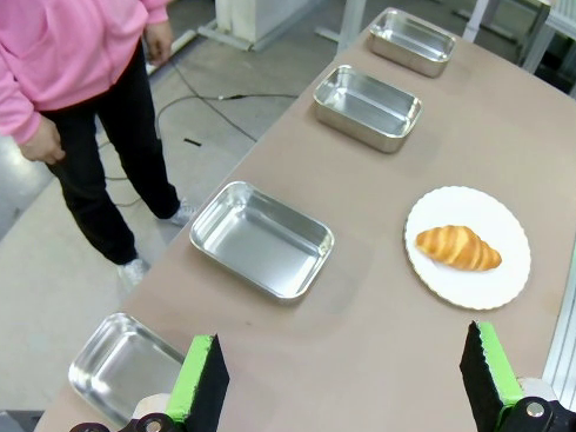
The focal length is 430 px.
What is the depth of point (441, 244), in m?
0.632
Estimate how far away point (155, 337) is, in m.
0.511
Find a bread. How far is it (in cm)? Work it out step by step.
Location: (459, 247)
Opposite edges: (456, 268), (460, 226)
Apparent size = √((460 - 456)² + (268 - 226)²) = 42 px
Physical size ≈ 6.6 cm
Depth = focal length · physical size / apparent size = 430 · 6.6 / 42 = 67.6 cm
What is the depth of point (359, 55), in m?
0.890
